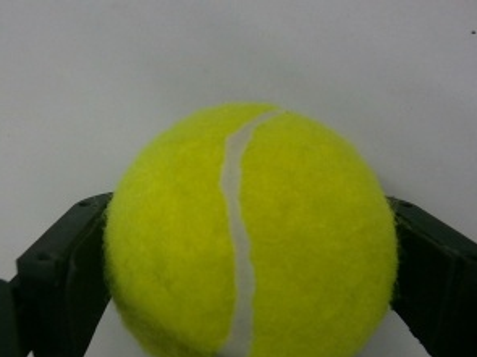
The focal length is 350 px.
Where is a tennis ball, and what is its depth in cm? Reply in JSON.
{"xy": [251, 254], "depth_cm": 6.0}
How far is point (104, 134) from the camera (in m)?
0.13
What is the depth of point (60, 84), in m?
0.14
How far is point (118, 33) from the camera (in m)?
0.14
